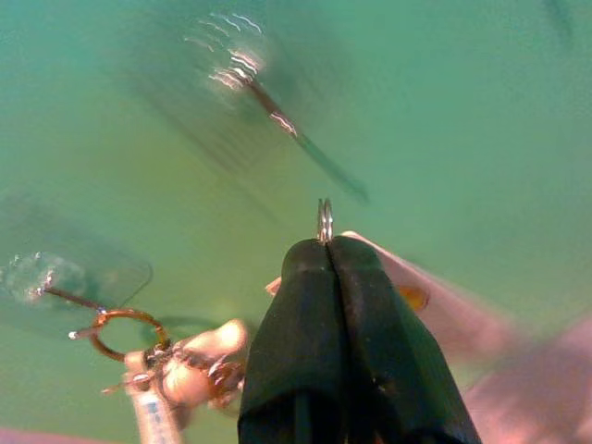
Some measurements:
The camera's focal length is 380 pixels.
The image puts the spot at [133, 129] at a depth of 4.6 inches.
The spot at [339, 306] sits 2.8 inches from the camera.
The camera is separated from the spot at [550, 47] by 5.2 inches.
